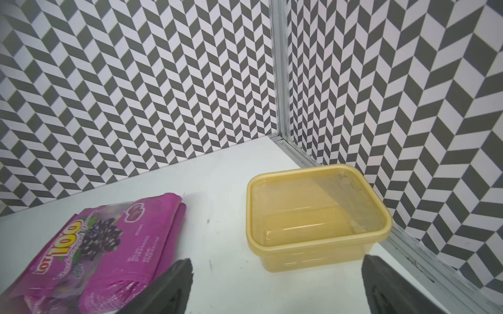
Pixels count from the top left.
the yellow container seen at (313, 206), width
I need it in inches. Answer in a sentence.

The span of the yellow container seen at (313, 206) from edge to edge is 6.5 in.

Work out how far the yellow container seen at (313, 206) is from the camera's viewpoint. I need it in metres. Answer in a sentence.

The range from the camera to the yellow container seen at (313, 206) is 0.305 m.

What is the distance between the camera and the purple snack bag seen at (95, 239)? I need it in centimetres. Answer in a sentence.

Seen from the camera, the purple snack bag seen at (95, 239) lies at a depth of 23.1 cm.

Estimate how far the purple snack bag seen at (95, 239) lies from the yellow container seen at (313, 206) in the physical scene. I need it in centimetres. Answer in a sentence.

Taking depth into account, the yellow container seen at (313, 206) and the purple snack bag seen at (95, 239) are 31.9 cm apart.

